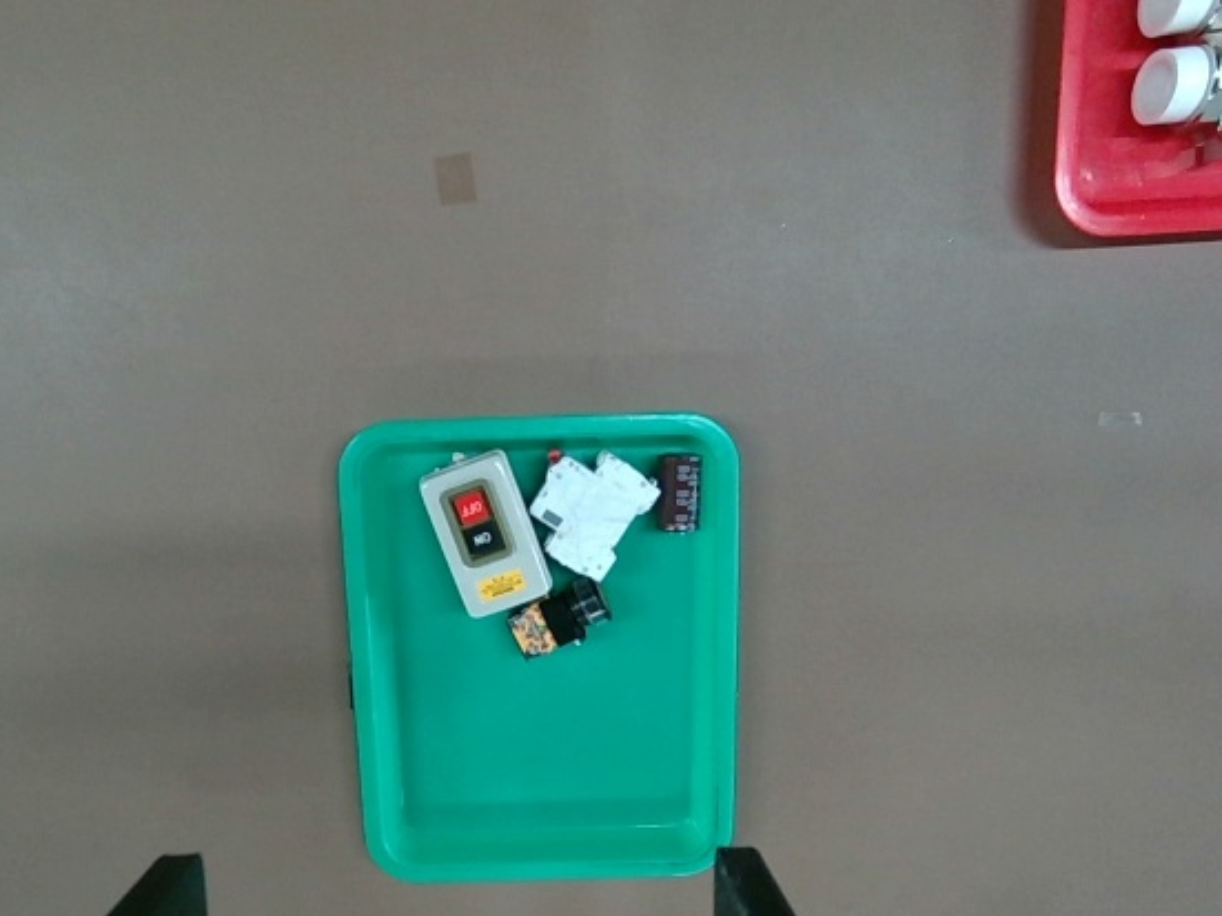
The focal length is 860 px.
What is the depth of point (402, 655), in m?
0.612
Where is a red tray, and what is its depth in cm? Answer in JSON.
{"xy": [1129, 178], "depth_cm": 54.0}
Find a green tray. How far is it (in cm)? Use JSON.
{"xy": [584, 759], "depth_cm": 62.7}
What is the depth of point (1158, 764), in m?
0.624
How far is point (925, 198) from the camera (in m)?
0.546
